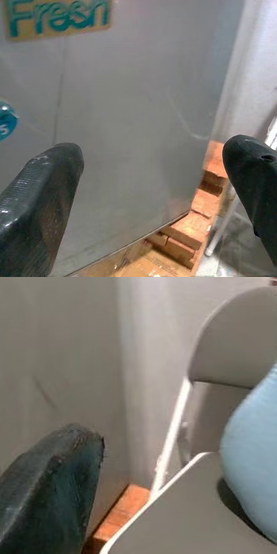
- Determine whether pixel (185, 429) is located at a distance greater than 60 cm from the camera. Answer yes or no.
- Yes.
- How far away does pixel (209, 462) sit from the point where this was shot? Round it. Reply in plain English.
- Pixel (209, 462) sits 83 cm from the camera.
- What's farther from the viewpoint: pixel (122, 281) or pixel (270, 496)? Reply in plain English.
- Ranking pixel (122, 281) and pixel (270, 496) by depth, the farther comes out as pixel (122, 281).
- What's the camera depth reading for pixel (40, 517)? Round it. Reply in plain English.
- The estimated depth of pixel (40, 517) from the camera is 7 cm.
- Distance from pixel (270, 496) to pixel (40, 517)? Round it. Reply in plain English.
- Pixel (40, 517) and pixel (270, 496) sit about 55 cm from each other.
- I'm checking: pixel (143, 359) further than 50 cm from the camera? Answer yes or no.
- Yes.
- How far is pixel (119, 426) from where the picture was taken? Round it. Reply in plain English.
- Pixel (119, 426) lies at roughly 97 cm from the camera.
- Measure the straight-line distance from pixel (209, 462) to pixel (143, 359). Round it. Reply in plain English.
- The segment joining pixel (209, 462) and pixel (143, 359) has a length of 28 cm.
